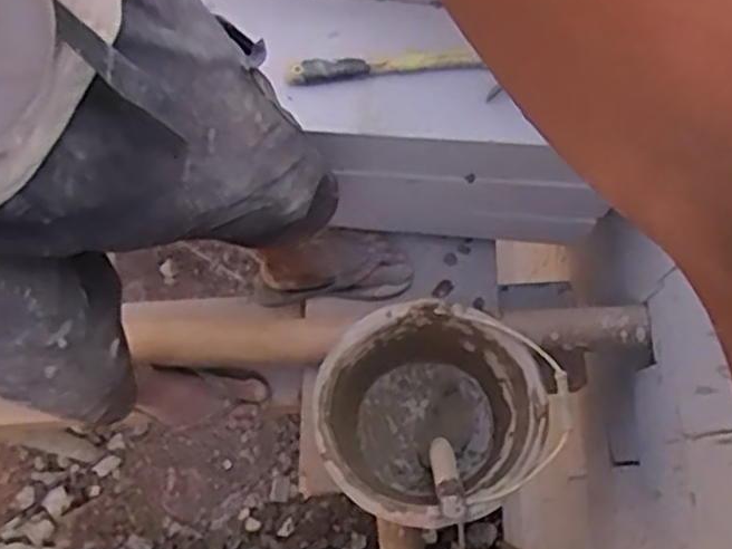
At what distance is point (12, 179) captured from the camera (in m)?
0.550

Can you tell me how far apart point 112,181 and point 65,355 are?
0.185 metres

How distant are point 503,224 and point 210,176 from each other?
0.619 meters

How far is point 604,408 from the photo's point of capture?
4.616ft

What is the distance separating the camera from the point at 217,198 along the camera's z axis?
30.10 inches

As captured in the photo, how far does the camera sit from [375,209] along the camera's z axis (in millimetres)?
1240

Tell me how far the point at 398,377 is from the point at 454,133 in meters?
0.383

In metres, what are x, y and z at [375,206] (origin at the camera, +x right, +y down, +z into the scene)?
(0.015, -0.103, 1.230)

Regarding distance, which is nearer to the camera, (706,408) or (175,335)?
(706,408)

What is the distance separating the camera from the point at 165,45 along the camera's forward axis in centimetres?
62.4

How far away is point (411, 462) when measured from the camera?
116.9 centimetres

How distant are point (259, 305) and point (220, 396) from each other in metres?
0.155

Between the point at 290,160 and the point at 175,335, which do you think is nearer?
the point at 290,160

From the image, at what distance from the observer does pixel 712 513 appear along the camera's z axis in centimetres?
93.8

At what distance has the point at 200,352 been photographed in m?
1.257

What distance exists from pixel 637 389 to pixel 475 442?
0.272 metres

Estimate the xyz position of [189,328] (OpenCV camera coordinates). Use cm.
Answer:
(-27.1, 8.3, 126.9)

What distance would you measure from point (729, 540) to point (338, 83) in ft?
2.366

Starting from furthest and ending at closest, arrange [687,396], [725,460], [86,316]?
1. [687,396]
2. [725,460]
3. [86,316]

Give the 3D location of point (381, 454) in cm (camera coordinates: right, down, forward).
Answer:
(2.3, 26.3, 117.6)

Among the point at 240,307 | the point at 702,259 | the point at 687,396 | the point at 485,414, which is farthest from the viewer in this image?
the point at 240,307

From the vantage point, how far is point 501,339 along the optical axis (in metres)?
1.080
